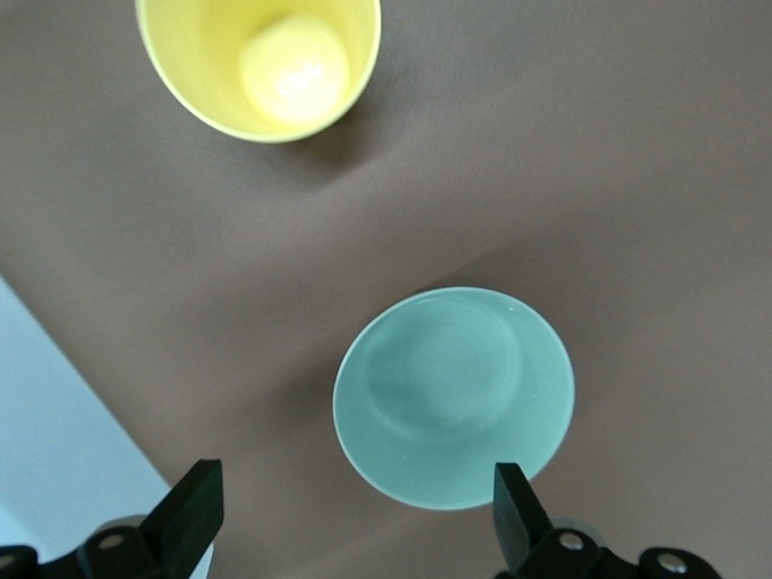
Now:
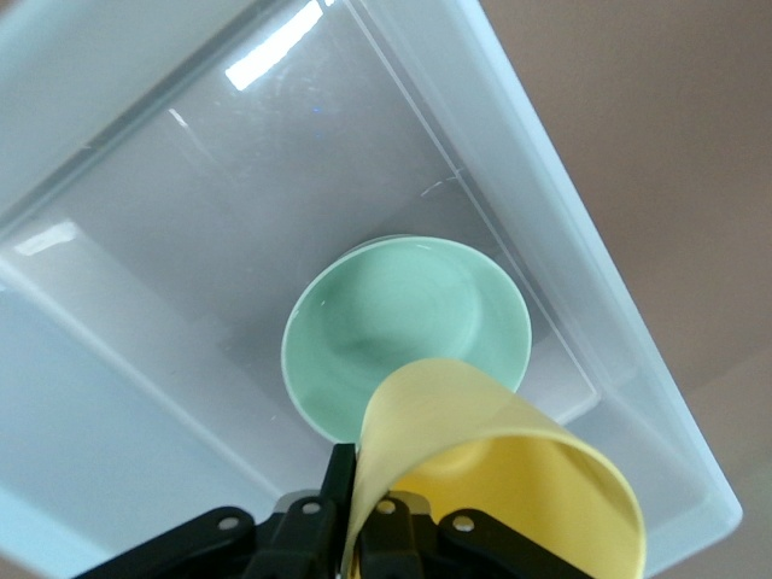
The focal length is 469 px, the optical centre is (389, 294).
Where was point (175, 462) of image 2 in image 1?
out of view
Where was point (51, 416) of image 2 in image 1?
out of view
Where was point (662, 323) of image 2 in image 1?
[270, 480]
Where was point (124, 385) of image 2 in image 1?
out of view
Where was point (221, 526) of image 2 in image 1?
on the gripper
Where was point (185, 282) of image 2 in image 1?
out of view
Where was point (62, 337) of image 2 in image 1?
out of view
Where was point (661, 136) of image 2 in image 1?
[231, 296]
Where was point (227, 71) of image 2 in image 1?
out of view
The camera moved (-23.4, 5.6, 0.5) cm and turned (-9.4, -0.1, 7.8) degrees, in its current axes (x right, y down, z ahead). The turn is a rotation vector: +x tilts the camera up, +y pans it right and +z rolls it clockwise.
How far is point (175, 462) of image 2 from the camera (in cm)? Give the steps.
In image 1: out of view, so can't triangulate
Depth by eye ≈ 28.7 cm
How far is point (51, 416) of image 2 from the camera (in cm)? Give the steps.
In image 1: out of view, so can't triangulate
Depth by eye ≈ 26.7 cm
